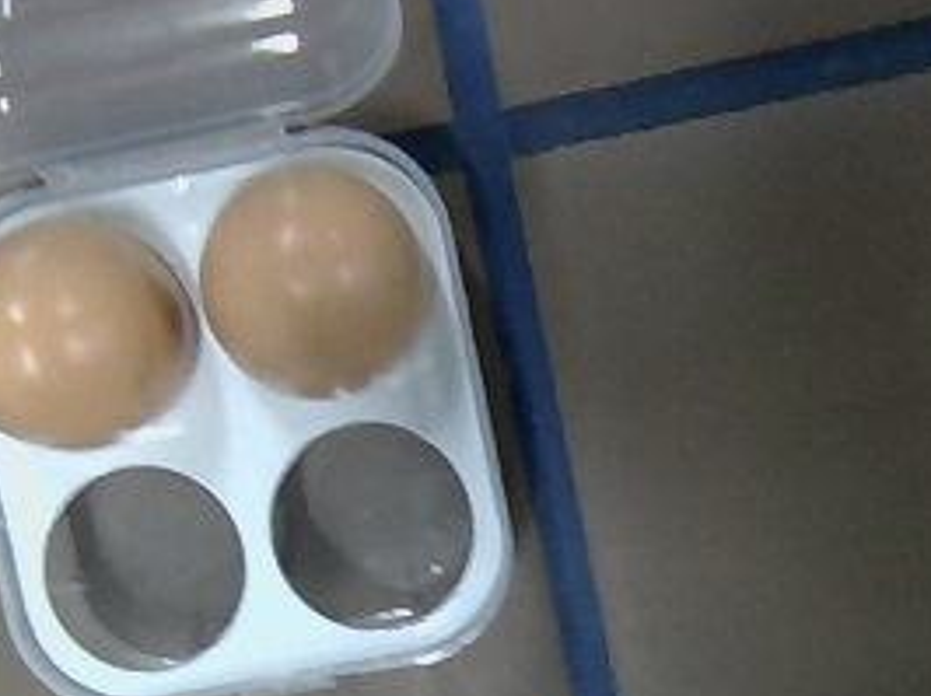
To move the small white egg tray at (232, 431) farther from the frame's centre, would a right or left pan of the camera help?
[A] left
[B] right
[B]
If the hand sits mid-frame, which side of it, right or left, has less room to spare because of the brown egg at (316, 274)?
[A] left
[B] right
[A]
